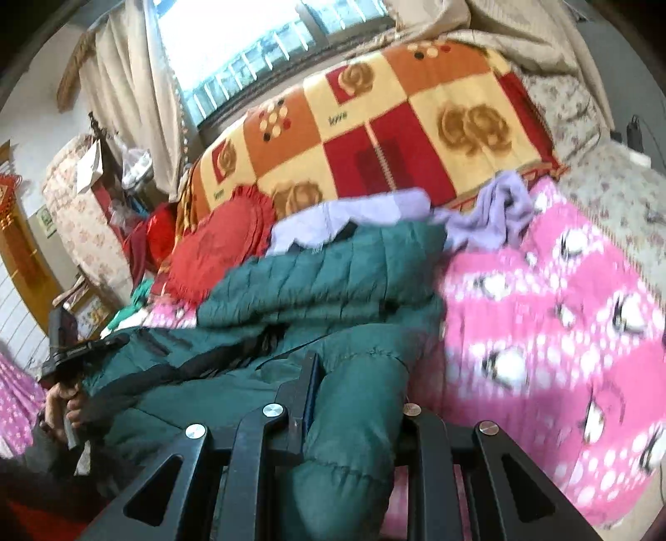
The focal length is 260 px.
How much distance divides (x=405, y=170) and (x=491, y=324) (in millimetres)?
417

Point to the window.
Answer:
(241, 45)

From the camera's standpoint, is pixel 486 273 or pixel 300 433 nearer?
pixel 300 433

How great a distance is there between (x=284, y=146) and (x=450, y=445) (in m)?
0.768

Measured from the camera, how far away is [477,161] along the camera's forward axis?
44.3cm

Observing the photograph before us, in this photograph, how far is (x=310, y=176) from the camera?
0.633 metres

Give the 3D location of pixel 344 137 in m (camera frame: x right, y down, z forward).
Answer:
(0.024, -0.397, 0.571)

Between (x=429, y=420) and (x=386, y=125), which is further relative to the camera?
(x=386, y=125)

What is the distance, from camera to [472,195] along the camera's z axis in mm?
463

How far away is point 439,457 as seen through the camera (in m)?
0.057

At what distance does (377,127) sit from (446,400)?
60.1 cm

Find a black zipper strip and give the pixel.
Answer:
(200, 366)

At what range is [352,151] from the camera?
570 mm

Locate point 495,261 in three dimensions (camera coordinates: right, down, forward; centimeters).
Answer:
(25.3, -4.9, 34.5)

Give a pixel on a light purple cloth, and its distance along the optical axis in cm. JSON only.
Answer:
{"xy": [495, 212], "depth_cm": 38.7}

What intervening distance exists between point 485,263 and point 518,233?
3.95 inches

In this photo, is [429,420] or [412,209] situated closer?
[429,420]

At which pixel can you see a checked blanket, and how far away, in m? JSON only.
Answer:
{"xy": [396, 124], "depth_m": 0.508}

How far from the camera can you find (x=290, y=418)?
0.257ft

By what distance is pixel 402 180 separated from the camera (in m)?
0.532

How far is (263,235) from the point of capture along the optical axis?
2.179ft
